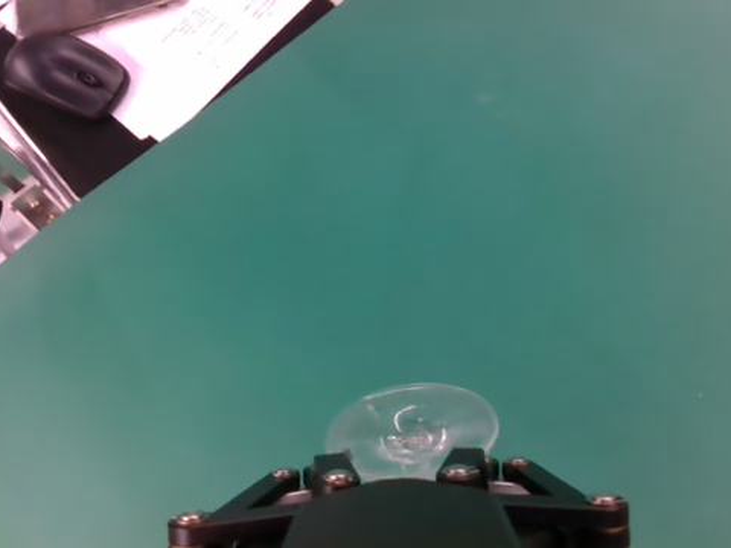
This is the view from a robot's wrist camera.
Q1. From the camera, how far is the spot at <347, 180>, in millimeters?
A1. 529 mm

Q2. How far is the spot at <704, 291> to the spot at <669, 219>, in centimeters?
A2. 5.7 cm

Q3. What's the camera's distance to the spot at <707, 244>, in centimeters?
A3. 46.7 cm

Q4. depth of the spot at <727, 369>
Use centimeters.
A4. 43.3 cm

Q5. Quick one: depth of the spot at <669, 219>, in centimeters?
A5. 47.8 cm

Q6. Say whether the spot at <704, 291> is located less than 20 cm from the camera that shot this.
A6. No

